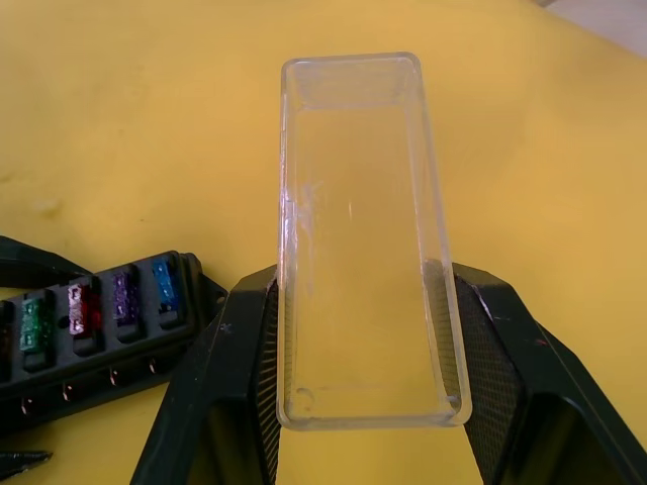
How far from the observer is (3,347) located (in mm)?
144

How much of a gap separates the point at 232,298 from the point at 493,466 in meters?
0.055

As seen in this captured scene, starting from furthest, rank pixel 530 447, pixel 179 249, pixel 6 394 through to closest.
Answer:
pixel 179 249
pixel 6 394
pixel 530 447

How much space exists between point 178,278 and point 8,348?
0.066 m

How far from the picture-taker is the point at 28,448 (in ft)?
0.480

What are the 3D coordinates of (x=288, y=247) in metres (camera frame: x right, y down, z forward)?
(-0.008, 0.002, 0.095)

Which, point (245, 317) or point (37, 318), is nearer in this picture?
point (245, 317)

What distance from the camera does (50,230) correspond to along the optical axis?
20.1cm

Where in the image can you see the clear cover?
(364, 231)

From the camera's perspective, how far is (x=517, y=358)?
61mm

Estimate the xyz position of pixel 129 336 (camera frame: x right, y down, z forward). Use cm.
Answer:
(-6.9, 3.5, 14.1)

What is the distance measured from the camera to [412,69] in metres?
0.114

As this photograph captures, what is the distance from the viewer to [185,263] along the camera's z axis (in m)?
0.163

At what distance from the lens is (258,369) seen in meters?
0.062

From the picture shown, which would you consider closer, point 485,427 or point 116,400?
point 485,427

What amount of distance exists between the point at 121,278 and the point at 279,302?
3.89 inches

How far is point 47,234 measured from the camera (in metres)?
0.200

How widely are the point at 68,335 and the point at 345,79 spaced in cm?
13.4
